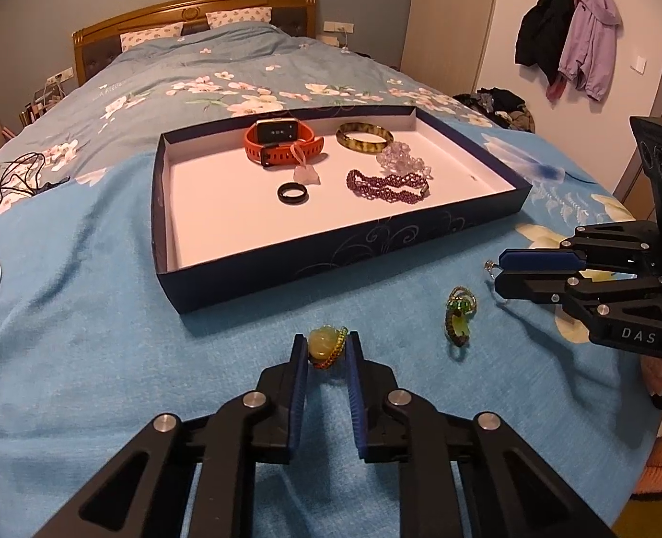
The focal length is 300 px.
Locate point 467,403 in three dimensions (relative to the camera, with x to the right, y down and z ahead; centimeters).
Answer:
(6.8, 6.6, 12.4)

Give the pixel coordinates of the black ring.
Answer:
[294,193]

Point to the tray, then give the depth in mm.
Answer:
(273, 274), 152 mm

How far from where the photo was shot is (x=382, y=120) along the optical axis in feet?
1.04

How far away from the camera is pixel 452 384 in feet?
0.43

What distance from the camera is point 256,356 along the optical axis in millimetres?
132

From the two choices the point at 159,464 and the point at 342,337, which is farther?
the point at 342,337

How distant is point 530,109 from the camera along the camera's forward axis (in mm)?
1263

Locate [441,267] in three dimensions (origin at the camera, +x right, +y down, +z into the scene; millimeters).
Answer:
(72, -1, 183)

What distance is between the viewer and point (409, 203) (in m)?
0.22

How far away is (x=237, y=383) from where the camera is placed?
0.12 metres

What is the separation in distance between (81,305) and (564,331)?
0.32m

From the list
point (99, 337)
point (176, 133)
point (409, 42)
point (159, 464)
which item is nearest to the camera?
point (159, 464)

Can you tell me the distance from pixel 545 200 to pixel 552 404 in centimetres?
25.0

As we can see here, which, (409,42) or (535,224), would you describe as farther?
(409,42)

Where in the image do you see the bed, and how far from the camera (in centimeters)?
[82,318], 12.6 centimeters

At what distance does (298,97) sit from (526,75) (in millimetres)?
1559

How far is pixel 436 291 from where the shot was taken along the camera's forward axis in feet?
0.56

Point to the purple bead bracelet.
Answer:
[389,184]

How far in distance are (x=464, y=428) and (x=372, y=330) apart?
0.08 m

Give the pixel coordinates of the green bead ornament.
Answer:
[327, 347]

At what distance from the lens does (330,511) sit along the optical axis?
88 mm
